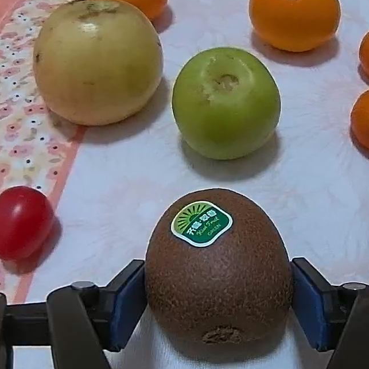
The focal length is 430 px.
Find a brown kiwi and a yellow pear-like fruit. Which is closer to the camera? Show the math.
Brown kiwi: at (217, 279), depth: about 12.9 cm
Yellow pear-like fruit: at (98, 61), depth: about 19.5 cm
Comparison: 12.9 < 19.5
Closer to the camera: brown kiwi
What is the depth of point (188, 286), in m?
0.13
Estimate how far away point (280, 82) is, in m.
0.25
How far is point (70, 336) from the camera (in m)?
0.08
